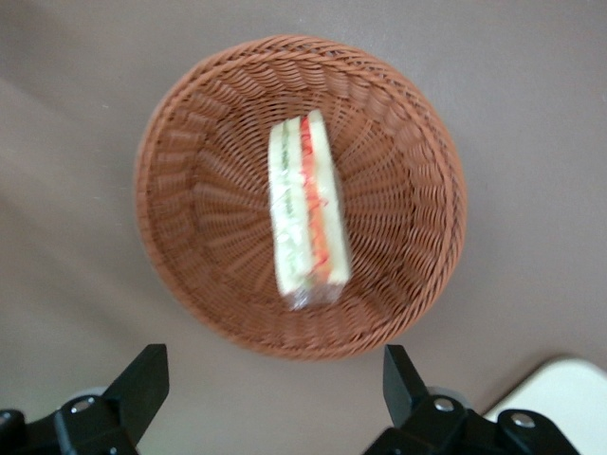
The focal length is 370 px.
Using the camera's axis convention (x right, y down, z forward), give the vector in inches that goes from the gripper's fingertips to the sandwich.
[0.5, -2.6, 4.3]
